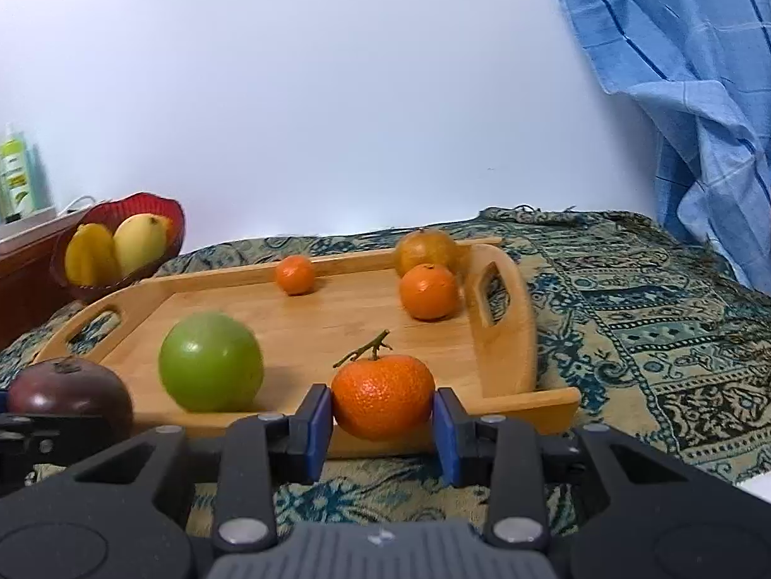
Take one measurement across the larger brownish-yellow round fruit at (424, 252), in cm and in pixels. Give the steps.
Physical size ≈ 5.2 cm
Endpoints: (394, 254), (459, 250)
Size in pixels = √((459 − 394)² + (254 − 250)²) = 65 px
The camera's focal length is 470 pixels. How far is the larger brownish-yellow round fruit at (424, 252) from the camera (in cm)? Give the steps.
Distance = focal length × physical size / size in pixels = 470 × 5.2 / 65 = 37.6 cm
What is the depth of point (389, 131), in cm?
72.5
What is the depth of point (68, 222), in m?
0.67
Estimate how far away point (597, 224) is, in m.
0.54
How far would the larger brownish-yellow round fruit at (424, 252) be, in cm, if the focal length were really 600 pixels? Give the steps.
Distance = focal length × physical size / size in pixels = 600 × 5.2 / 65 = 48.0 cm
